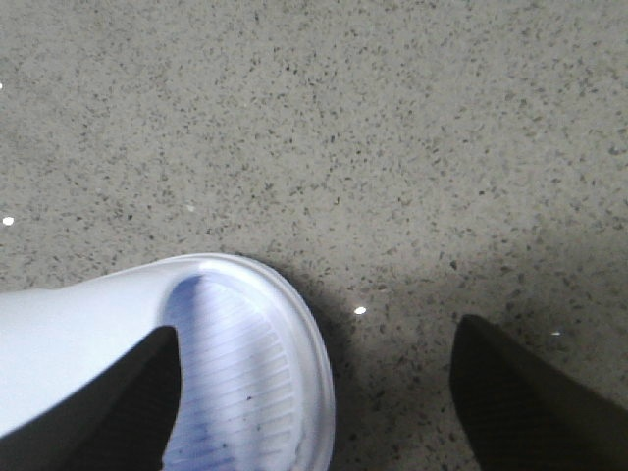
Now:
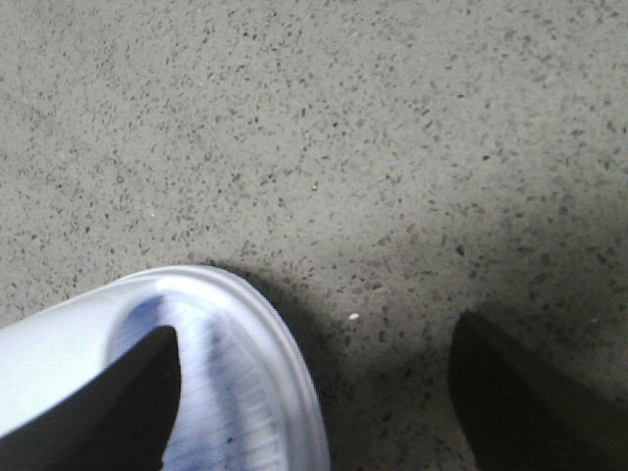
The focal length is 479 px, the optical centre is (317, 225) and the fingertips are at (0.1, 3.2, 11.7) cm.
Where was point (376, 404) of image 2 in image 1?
[372, 383]
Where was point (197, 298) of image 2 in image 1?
[234, 280]
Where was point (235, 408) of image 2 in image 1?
[258, 373]
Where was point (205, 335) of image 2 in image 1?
[237, 310]
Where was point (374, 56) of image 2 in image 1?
[396, 100]
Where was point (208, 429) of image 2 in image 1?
[230, 390]
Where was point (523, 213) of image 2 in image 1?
[507, 240]
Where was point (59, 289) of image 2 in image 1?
[98, 266]
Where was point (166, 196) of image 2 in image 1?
[205, 196]
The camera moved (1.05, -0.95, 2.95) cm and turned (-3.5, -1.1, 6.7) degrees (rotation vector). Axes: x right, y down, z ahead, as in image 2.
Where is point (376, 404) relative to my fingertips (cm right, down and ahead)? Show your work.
Same point in image 1: (372, 383)
Lens distortion: small
Without the rotation = (372, 383) rotated by (3.5, 1.1, -6.7) degrees = (396, 344)
Shift in y = 344 − 404 = -60 px
Pixels from centre = 344 − 225 = 119 px
Depth = (focal length × move down − pixels from centre × move ahead) / shift = (479 × (-0.95) − 119 × 2.95) / (-60) = (-455.05 − 351.05) / (-60) = -806.1 / (-60) = 13.4 cm
Right of the camera = (x − centre x) × depth / focal length = (376 − 317) × 13.4 / 479 = 1.7 cm
Down from the camera = (y − centre y) × depth / focal length = (404 − 225) × 13.4 / 479 = 5.0 cm
Offset = (right, down, depth) − fingertips = (1.7, 5.0, 13.4) − (0.1, 3.2, 11.7) = (1.6, 1.8, 1.7) cm
Would the fingertips close on that exact spot? no
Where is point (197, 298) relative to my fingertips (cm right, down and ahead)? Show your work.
Same point in image 1: (234, 280)
Lens distortion: small
Without the rotation = (234, 280) rotated by (3.5, 1.1, -6.7) degrees = (249, 259)
Shift in x = 249 − 197 = 52 px
Pixels from centre = 249 − 317 = -68 px
Depth = (focal length × move right − pixels from centre × move ahead) / shift = (479 × 1.05 − (-68) × 2.95) / 52 = (502.95 − (-200.6)) / 52 = 703.55 / 52 = 13.5 cm
Right of the camera = (x − centre x) × depth / focal length = (197 − 317) × 13.5 / 479 = -3.4 cm
Down from the camera = (y − centre y) × depth / focal length = (298 − 225) × 13.5 / 479 = 2.1 cm
Offset = (right, down, depth) − fingertips = (-3.4, 2.1, 13.5) − (0.1, 3.2, 11.7) = (-3.5, -1.1, 1.8) cm
Would the fingertips close on that exact spot? no
